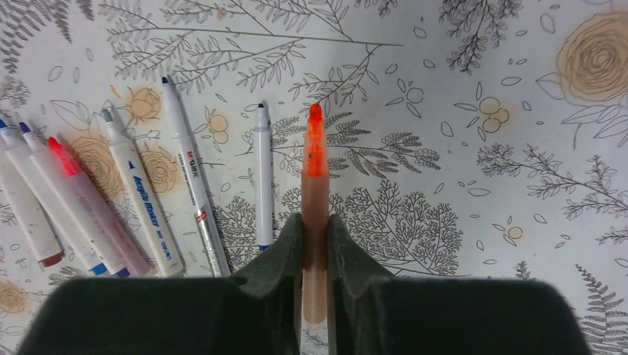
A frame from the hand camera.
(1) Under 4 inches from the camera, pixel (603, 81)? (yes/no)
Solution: no
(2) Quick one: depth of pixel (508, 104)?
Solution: 15.7 centimeters
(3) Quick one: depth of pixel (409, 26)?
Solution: 15.3 centimeters
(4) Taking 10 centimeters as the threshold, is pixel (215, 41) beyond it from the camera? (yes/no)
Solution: yes
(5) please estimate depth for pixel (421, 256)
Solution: 18.7 centimeters
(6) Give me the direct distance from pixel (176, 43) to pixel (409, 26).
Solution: 12.0 centimeters
